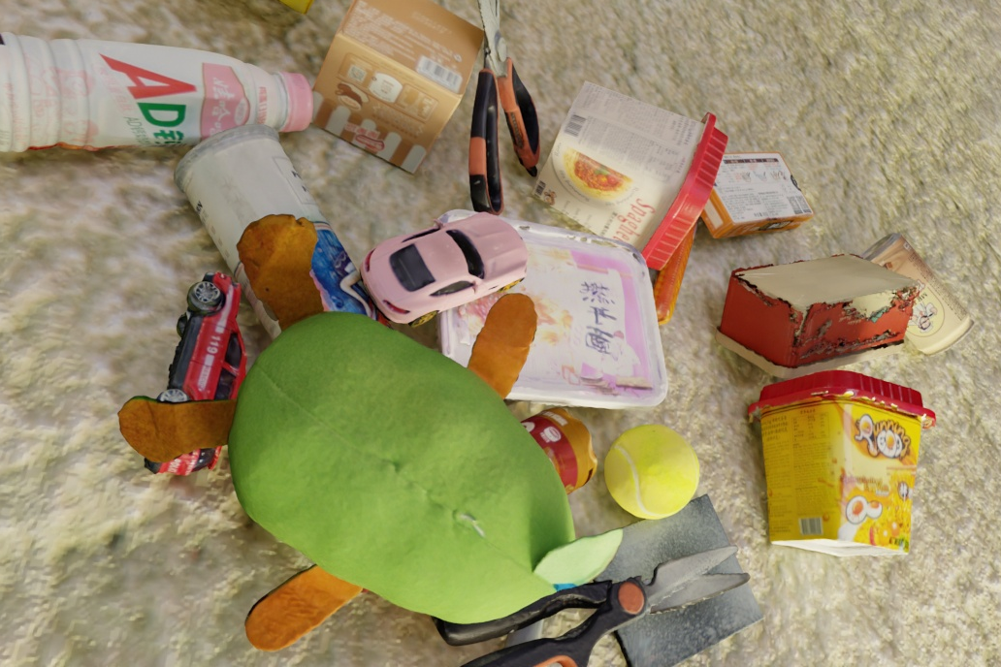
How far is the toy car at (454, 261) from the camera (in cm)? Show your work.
Edges: (367, 292), (523, 240)
Real size ≈ 10.4 cm
Apparent size = √((523 - 367)² + (292 - 240)²) = 164 px
Focal length ≈ 890 px
Depth = focal length × real size / apparent size = 890 × 10.4 / 164 = 56.4 cm
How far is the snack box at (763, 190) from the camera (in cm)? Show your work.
Edges: (700, 215), (813, 215)
Real size ≈ 10.4 cm
Apparent size = 813 - 700 = 113 px
Depth = focal length × real size / apparent size = 890 × 10.4 / 113 = 81.9 cm
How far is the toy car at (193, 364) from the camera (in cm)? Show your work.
Edges: (226, 275), (175, 474)
Real size ≈ 11.8 cm
Apparent size = √((226 - 175)² + (474 - 275)²) = 205 px
Depth = focal length × real size / apparent size = 890 × 11.8 / 205 = 51.2 cm
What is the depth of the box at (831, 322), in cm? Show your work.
Edges: (717, 327), (916, 300)
Real size ≈ 17.0 cm
Apparent size = √((916 - 717)² + (327 - 300)²) = 201 px
Depth = focal length × real size / apparent size = 890 × 17.0 / 201 = 75.3 cm
